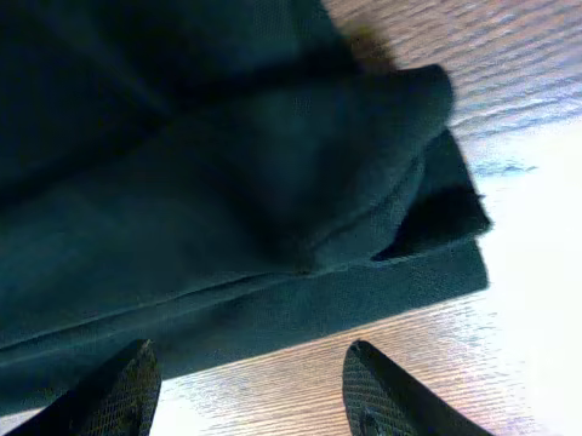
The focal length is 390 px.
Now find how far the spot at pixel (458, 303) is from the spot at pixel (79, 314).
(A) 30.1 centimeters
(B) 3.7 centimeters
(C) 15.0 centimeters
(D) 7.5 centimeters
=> C
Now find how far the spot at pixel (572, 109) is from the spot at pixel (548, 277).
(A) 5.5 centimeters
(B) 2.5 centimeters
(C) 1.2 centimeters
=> A
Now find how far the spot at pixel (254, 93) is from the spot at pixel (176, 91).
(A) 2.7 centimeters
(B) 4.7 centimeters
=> A
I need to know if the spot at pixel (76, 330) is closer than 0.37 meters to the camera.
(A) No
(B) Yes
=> B
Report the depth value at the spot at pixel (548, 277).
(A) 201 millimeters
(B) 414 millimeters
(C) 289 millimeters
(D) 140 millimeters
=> D
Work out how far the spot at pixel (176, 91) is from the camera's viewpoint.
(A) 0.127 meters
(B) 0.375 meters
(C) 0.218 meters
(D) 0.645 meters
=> A
